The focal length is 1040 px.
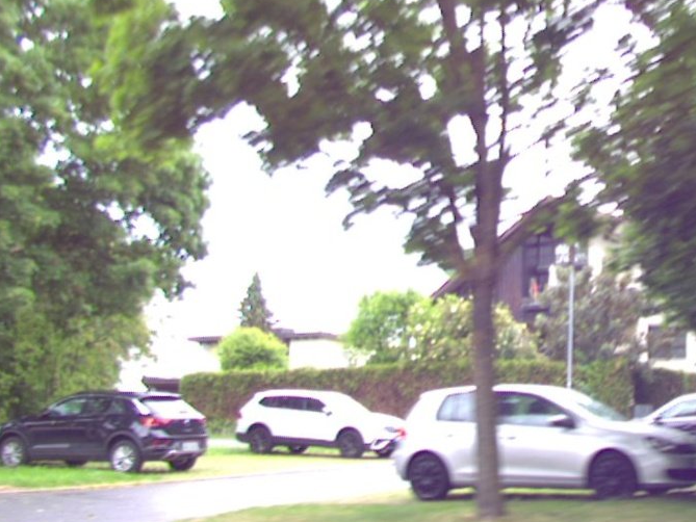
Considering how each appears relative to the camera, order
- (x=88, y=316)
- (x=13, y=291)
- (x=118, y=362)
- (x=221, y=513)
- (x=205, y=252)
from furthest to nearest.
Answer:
1. (x=118, y=362)
2. (x=88, y=316)
3. (x=205, y=252)
4. (x=13, y=291)
5. (x=221, y=513)

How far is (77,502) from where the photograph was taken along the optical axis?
1438 centimetres

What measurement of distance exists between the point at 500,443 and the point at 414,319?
104 ft

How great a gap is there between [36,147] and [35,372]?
9.13 meters

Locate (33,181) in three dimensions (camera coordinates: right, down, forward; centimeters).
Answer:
(-597, -145, 2265)

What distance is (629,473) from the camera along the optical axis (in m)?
11.7

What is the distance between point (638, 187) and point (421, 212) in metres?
3.89

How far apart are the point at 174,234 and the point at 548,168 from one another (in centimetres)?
1625

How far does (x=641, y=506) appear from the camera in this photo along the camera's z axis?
1060cm

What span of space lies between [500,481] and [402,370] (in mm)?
28869

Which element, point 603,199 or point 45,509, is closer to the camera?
point 603,199

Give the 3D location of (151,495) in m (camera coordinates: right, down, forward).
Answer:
(-2.71, 3.25, 15.41)

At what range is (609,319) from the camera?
35.4m

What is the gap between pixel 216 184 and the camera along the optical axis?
2578 cm

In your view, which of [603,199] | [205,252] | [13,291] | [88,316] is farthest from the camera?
[88,316]

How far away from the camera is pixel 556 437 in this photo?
1228 cm

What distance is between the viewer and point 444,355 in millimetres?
40106

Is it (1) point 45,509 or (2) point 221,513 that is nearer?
(2) point 221,513

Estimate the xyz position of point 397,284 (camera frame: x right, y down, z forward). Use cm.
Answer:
(223, 98, 4540)

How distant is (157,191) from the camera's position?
23.8 meters

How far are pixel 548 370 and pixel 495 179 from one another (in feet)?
89.5

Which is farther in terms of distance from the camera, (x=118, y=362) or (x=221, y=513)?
(x=118, y=362)

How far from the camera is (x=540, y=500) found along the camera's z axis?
12.4m
